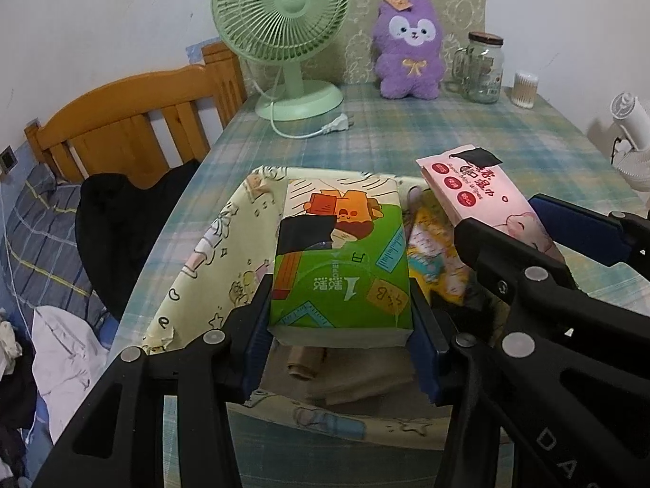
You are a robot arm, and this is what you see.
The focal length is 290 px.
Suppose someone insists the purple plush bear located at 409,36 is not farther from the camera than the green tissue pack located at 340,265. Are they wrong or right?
wrong
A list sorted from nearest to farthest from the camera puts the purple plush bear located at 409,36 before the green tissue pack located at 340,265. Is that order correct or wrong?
wrong
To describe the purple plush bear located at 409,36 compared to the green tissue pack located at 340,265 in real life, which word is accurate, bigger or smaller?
bigger
